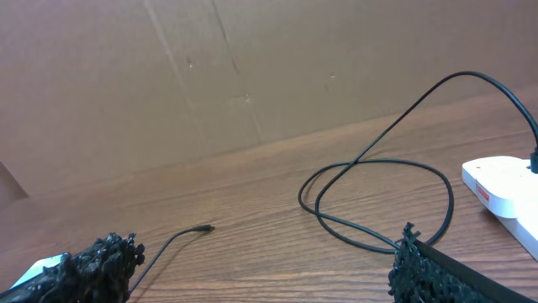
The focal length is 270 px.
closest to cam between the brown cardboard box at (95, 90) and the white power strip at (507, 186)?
the white power strip
